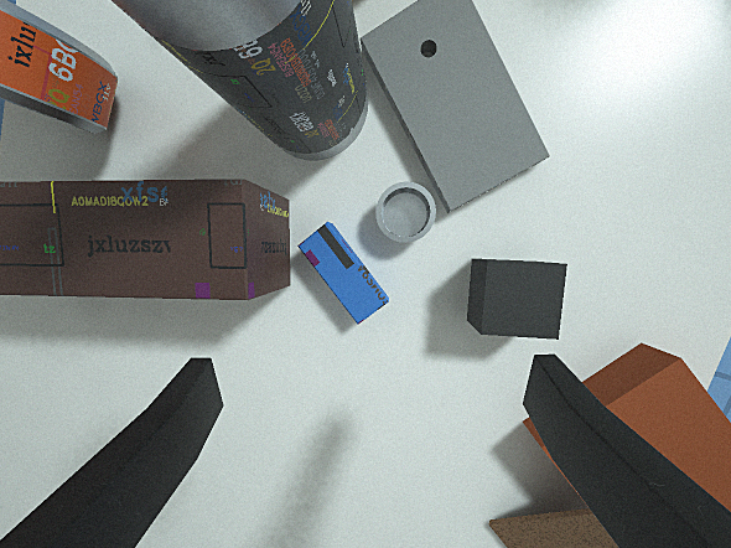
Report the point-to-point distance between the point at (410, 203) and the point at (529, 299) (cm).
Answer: About 7.8 cm.
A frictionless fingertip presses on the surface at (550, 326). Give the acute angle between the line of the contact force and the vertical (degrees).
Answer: About 0°.
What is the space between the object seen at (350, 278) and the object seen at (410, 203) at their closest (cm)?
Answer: About 1.9 cm.
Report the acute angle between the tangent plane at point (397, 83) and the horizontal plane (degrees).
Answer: About 0°.
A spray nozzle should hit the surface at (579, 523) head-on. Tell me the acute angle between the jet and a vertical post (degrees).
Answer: About 29°.
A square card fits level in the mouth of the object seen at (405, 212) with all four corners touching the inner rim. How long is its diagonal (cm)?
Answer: About 2.5 cm.
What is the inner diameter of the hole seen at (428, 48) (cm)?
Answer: About 0.8 cm.
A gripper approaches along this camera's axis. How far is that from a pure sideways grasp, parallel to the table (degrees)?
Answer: About 84°.
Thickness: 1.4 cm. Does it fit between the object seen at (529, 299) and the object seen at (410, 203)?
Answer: Yes.
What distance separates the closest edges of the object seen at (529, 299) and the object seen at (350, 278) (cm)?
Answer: About 4.4 cm.
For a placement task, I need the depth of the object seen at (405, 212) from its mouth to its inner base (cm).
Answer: About 1.4 cm.
